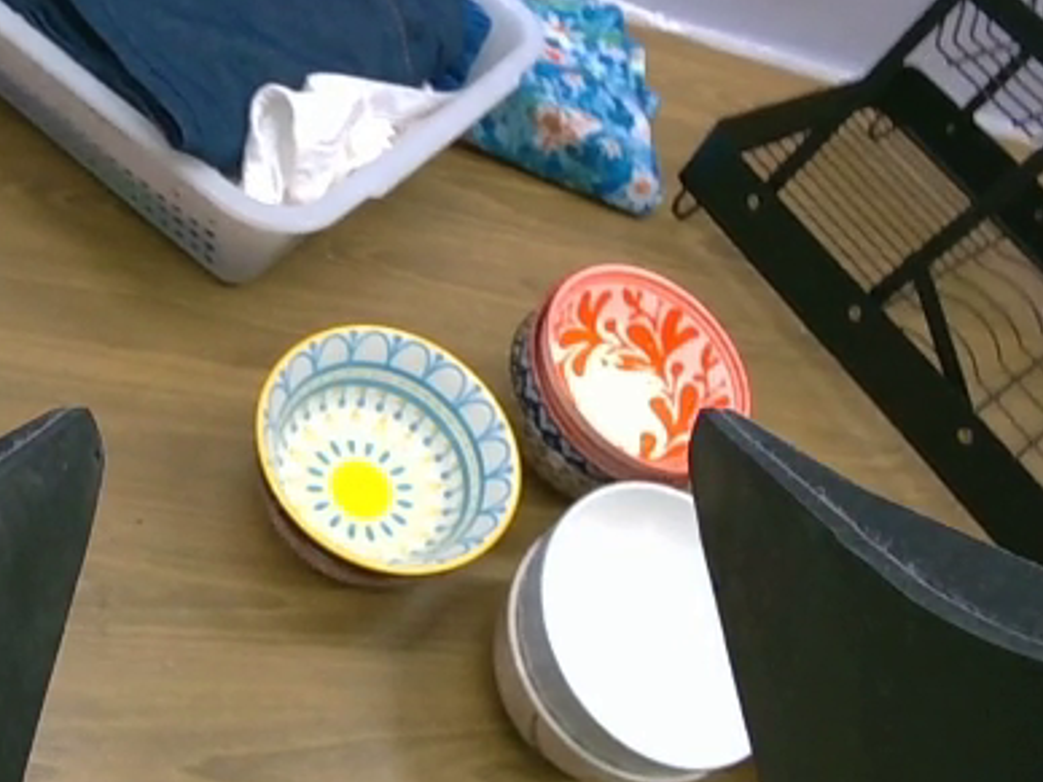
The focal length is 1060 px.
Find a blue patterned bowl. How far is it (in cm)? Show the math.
Position in the image: (385, 444)
Opposite edges: (288, 353), (484, 549)
Size in the image = √((484 - 288)² + (549 - 353)²) = 277 px
Physical size ≈ 12.0 cm
Depth = focal length · physical size / size in the image = 1060 · 12.0 / 277 = 45.9 cm
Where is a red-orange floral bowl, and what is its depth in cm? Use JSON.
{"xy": [635, 356], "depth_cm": 56.1}
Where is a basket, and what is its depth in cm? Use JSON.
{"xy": [235, 235], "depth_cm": 50.5}
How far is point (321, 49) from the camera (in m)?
0.533
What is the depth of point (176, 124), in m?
0.450
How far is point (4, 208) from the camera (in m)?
0.542
